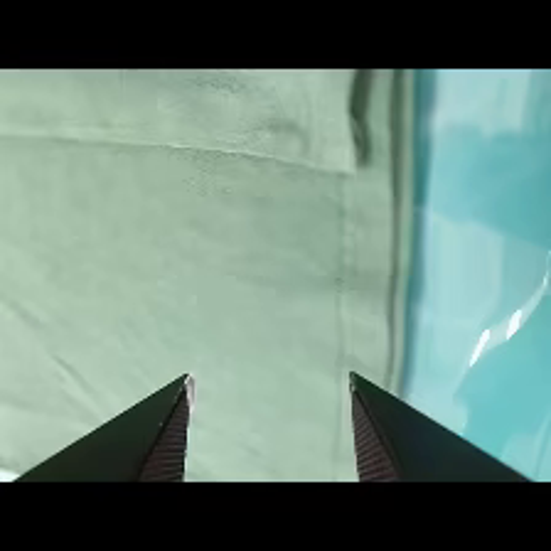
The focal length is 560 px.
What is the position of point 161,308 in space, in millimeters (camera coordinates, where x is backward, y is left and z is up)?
(-314, 44, -1)

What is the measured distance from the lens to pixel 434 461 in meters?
0.11

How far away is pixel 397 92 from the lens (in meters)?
0.21

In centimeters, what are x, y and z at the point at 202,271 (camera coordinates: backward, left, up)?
(-29.0, 1.9, 1.8)

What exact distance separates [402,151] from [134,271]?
0.513 ft

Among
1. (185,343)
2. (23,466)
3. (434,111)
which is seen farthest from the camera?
(23,466)

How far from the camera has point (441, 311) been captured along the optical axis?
0.24 meters

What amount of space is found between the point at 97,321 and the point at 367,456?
23.0cm

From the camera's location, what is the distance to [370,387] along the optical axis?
152 mm

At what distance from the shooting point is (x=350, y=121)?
0.735 ft

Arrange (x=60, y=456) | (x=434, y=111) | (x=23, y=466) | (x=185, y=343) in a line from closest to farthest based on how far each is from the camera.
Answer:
1. (x=60, y=456)
2. (x=434, y=111)
3. (x=185, y=343)
4. (x=23, y=466)

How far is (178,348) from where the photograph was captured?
323mm

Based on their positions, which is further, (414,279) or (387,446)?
(414,279)

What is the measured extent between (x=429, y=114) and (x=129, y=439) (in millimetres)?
165

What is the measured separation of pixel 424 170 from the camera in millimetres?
221

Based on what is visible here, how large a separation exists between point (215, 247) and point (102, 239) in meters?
0.07

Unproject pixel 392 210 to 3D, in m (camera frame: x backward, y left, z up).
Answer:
(-0.234, -0.063, 0.040)

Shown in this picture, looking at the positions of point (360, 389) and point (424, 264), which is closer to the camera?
point (360, 389)

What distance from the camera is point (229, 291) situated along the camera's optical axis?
0.29m

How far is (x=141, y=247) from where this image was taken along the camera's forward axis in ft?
0.98

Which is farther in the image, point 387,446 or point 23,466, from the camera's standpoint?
point 23,466

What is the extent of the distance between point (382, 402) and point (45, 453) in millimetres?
351
